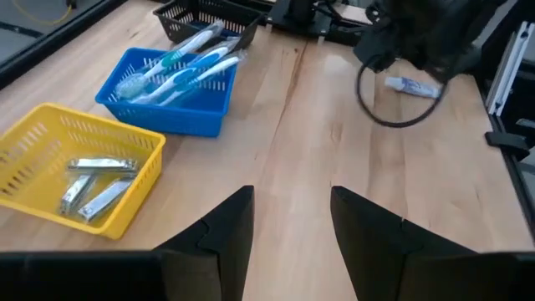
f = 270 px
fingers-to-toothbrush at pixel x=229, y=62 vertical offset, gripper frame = up: 4.6 cm
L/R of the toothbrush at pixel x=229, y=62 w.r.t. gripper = left
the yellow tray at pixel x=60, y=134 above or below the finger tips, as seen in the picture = above
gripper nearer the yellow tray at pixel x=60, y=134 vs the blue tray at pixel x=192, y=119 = the blue tray
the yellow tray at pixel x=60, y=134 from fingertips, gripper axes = left: 25.9 cm, then down: 3.2 cm, then forward: 20.8 cm
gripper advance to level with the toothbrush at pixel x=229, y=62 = 28.9 cm
